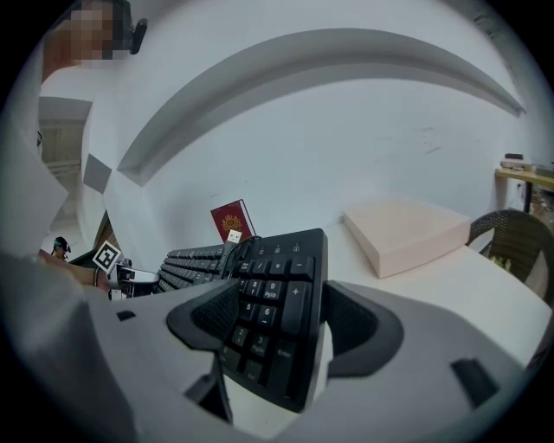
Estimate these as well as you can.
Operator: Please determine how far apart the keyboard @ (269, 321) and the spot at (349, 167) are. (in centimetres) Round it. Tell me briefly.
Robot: About 53 cm.
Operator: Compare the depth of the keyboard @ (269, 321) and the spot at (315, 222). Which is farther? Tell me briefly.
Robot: The spot at (315, 222), it's more distant.
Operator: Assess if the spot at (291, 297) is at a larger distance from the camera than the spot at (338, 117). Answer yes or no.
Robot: no
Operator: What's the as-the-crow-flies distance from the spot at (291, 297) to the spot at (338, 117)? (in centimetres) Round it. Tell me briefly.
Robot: Somewhere around 58 cm.
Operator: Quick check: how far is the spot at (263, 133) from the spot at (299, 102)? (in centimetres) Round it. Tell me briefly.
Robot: I get 19 cm.
